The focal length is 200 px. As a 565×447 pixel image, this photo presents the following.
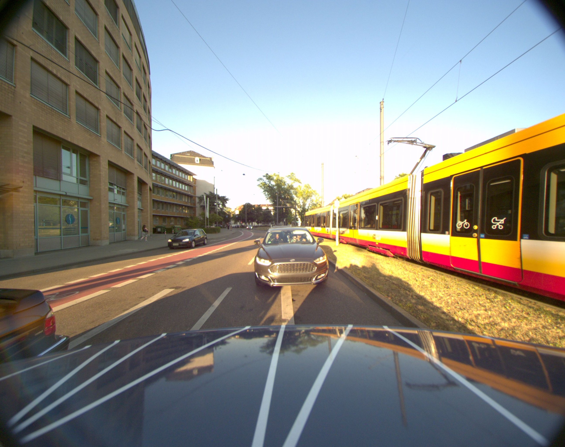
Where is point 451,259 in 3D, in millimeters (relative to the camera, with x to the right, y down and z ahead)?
(4350, 880, 5154)

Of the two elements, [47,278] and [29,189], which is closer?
[47,278]

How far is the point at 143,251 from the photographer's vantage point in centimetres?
1353

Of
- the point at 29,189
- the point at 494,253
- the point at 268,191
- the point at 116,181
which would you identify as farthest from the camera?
the point at 268,191

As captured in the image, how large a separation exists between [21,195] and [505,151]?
18.3 m

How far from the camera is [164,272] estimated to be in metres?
7.46

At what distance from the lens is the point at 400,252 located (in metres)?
7.38

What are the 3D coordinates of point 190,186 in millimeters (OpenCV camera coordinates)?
(-26499, -11170, 56571)

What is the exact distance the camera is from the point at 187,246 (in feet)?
47.2

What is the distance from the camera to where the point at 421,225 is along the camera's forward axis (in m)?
6.18

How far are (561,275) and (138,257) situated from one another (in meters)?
15.6

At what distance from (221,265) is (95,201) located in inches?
535

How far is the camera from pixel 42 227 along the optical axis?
1142cm

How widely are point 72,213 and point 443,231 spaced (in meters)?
20.1

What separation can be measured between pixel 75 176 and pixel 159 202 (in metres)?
29.8

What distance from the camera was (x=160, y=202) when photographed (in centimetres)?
4312

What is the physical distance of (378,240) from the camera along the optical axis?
9.03m

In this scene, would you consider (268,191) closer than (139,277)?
No

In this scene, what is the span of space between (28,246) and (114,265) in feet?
16.4

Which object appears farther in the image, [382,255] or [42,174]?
[42,174]

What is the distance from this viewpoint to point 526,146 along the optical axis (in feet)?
11.8

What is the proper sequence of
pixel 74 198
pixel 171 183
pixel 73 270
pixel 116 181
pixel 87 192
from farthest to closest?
pixel 171 183 > pixel 116 181 > pixel 87 192 > pixel 74 198 > pixel 73 270

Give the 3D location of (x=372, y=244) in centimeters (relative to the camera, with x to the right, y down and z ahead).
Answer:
(432, 92, 966)
